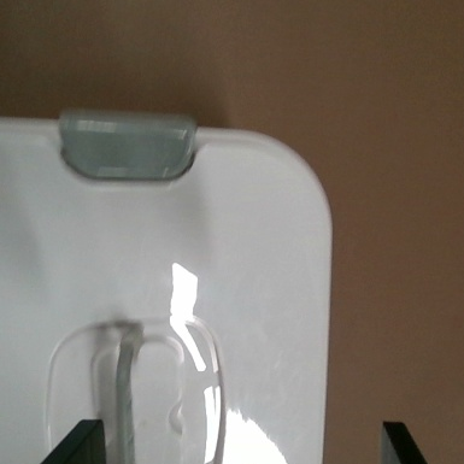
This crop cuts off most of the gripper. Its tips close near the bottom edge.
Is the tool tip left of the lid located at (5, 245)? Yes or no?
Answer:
no
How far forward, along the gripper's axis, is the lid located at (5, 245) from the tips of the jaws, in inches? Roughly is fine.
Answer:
The along-axis distance from the fingertips to the lid located at (5, 245) works out to 3 inches.
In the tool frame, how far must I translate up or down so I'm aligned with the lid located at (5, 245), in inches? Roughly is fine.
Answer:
In the gripper's frame, the vertical correction needed to align with the lid located at (5, 245) is 3 inches up.
